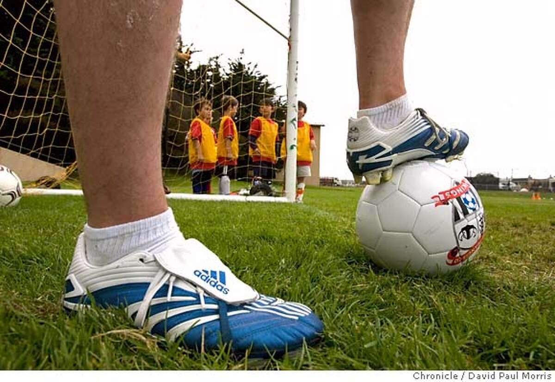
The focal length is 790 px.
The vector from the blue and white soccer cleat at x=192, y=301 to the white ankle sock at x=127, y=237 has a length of 0.10 meters.
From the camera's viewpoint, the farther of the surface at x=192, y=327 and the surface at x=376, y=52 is the surface at x=376, y=52.
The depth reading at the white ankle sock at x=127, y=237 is 0.88 meters.
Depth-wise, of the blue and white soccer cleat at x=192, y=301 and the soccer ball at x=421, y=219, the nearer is the blue and white soccer cleat.
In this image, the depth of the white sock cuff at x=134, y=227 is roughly 0.88 meters.
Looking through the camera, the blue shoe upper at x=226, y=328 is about 0.86 meters away.
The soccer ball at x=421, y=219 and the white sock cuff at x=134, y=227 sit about 0.54 meters from each other.
